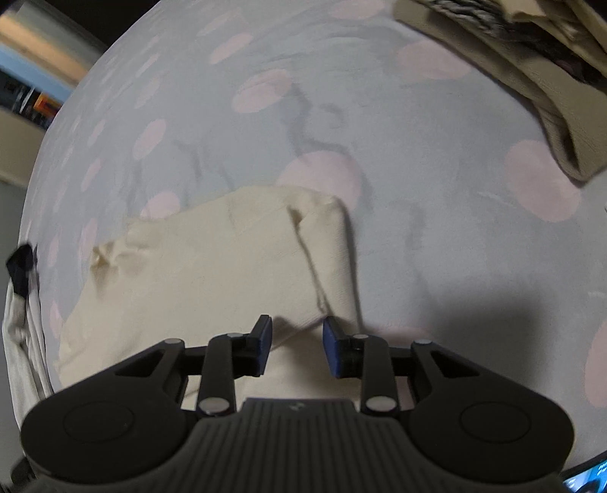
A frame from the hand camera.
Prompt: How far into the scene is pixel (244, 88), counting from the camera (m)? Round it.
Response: The camera is 0.28 meters from pixel (244, 88).

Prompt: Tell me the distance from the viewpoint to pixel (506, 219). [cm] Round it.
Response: Approximately 16 centimeters.

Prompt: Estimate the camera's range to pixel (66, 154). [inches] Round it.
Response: Its depth is about 21 inches.

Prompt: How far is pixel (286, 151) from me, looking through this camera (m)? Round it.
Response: The camera is 0.24 meters from pixel (286, 151).

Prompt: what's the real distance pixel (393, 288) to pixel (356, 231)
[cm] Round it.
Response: That's roughly 5 centimeters.

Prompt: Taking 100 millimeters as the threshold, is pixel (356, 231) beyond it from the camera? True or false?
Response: True

